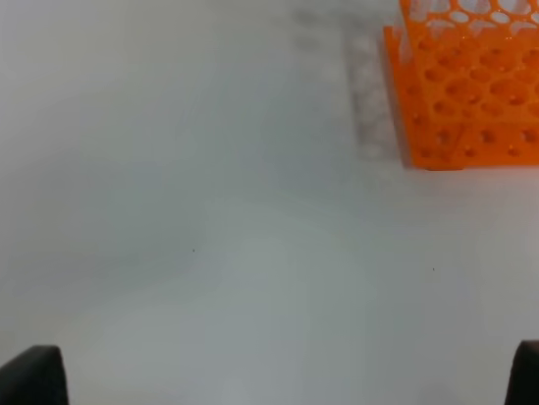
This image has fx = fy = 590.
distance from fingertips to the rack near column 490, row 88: 374 millimeters.
